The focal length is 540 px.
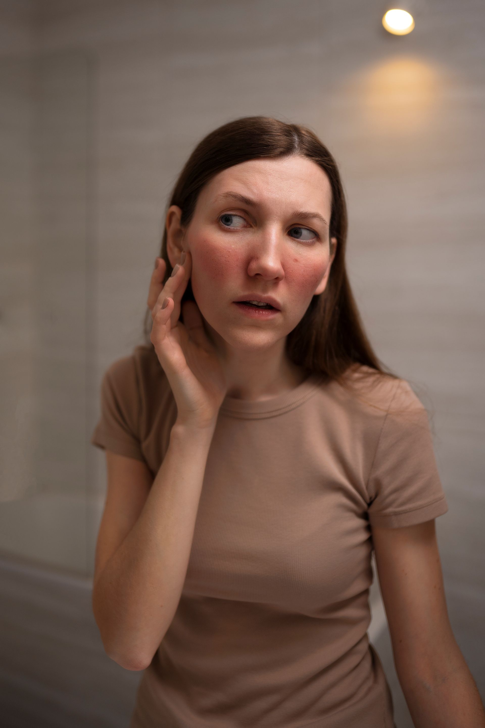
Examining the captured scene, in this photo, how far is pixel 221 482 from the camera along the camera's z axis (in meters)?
0.77

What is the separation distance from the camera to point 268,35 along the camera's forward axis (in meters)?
1.49

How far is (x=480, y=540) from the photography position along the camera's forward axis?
49.6 inches

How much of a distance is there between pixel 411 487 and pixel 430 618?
0.58ft

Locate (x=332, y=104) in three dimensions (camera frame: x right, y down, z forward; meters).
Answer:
(0.24, -0.68, 1.41)

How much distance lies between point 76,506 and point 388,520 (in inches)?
43.8

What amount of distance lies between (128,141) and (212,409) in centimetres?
132

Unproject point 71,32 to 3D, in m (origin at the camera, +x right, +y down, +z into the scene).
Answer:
(-0.53, -1.02, 1.66)

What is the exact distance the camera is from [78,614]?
4.43 feet

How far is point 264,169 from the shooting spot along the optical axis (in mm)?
685

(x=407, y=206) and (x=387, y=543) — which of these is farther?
(x=407, y=206)

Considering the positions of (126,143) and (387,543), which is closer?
(387,543)

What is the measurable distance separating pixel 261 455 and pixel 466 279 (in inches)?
30.0

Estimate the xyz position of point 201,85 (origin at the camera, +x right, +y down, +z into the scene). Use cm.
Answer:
(-12, -84, 162)

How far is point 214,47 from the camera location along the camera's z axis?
1.56 m

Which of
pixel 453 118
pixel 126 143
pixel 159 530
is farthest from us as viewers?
pixel 126 143

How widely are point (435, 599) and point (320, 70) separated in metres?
1.30

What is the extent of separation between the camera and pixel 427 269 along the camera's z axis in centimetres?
130

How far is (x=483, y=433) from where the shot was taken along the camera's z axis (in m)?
1.25

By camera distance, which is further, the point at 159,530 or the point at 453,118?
the point at 453,118

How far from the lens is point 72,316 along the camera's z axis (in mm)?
1569

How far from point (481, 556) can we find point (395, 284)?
0.68 meters

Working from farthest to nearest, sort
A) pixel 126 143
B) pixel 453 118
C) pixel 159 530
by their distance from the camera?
pixel 126 143 > pixel 453 118 > pixel 159 530
